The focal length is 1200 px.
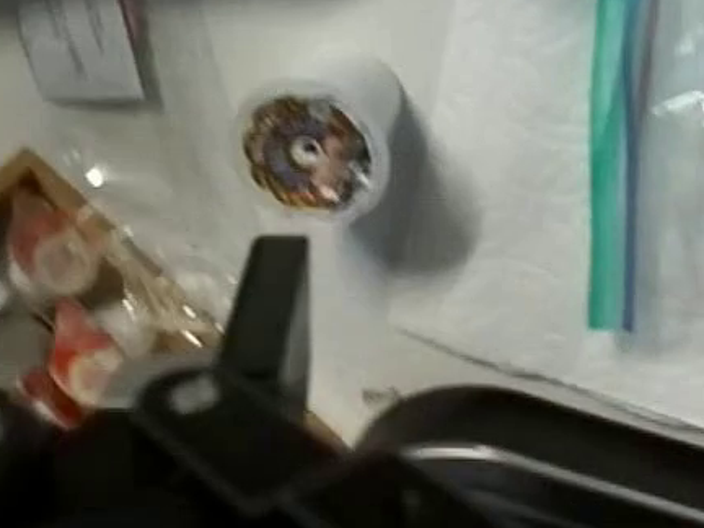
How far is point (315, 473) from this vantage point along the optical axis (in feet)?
0.33

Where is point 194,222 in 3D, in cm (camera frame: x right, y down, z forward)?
(-5.7, -1.6, 43.7)

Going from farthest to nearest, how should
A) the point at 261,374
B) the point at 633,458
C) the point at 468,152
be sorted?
the point at 633,458 → the point at 468,152 → the point at 261,374

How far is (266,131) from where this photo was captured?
0.36 meters

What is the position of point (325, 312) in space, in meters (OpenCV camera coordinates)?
(-0.010, 0.017, 0.443)

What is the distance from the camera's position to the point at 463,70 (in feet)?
1.23

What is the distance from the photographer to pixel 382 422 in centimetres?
44.9

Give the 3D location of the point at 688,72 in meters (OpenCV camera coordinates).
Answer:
(0.102, -0.058, 0.355)

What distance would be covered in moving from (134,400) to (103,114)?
12.51 inches

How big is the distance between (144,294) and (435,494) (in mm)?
360

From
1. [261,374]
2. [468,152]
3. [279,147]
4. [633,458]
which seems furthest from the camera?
[633,458]

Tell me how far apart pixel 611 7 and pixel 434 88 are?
6.9 centimetres

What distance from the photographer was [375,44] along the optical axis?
381 millimetres

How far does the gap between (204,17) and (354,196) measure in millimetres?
84

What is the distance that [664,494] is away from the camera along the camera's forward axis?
410 mm

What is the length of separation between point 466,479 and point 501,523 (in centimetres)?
32.6

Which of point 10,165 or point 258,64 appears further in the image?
point 10,165

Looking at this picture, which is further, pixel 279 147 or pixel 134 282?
pixel 134 282

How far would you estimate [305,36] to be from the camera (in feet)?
1.27

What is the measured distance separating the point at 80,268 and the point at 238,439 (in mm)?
336

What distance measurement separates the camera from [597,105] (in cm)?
35.0

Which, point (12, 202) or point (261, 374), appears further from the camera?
point (12, 202)

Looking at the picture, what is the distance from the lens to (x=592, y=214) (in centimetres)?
37.0
